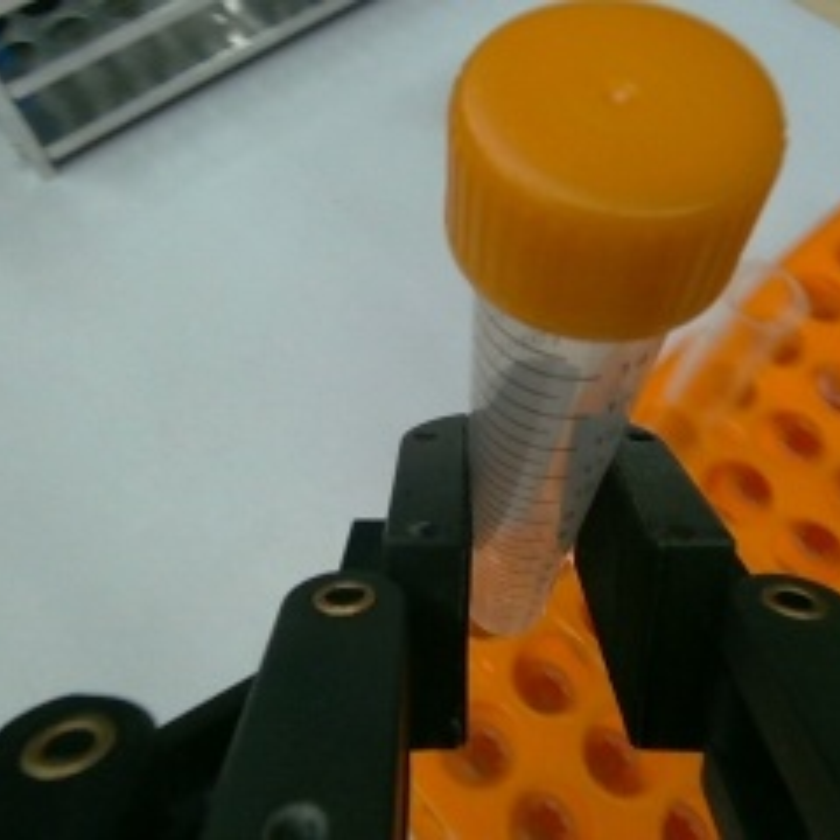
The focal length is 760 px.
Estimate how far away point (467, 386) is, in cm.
26.6
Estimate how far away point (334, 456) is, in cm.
25.4
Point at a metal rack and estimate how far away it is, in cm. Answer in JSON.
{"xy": [75, 64], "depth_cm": 29.6}
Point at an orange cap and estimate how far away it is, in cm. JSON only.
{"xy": [614, 113], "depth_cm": 4.0}
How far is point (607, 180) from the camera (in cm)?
3.8
